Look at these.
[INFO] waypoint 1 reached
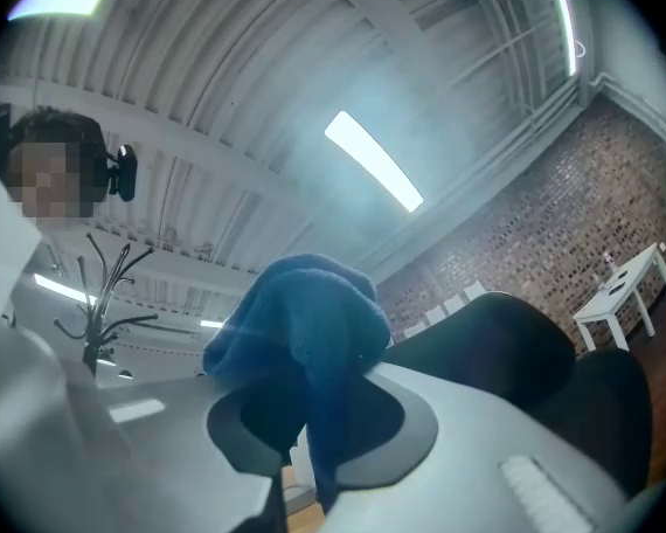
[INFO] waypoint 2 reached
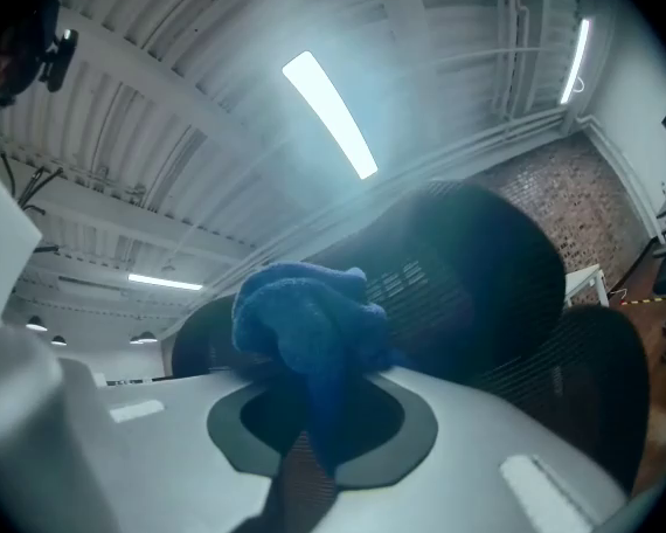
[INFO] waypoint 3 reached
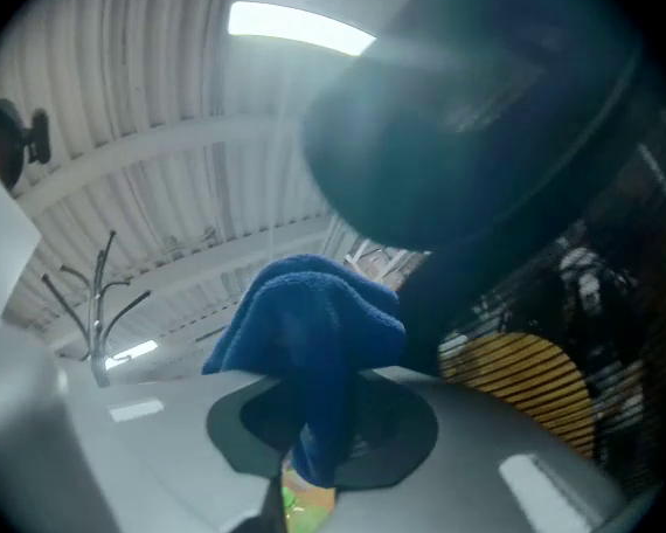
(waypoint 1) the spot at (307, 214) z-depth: 177 centimeters.
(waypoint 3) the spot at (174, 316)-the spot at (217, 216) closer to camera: The spot at (217, 216).
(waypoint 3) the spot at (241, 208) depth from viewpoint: 198 centimeters.
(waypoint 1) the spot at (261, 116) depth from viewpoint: 112 centimeters.
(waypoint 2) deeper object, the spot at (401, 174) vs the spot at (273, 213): The spot at (273, 213).
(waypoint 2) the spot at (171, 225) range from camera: 179 centimeters.
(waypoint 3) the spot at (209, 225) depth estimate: 184 centimeters.
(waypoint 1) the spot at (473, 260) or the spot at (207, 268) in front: The spot at (473, 260).
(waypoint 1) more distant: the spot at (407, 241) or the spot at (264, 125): The spot at (407, 241).
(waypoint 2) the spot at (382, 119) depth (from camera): 154 centimeters.
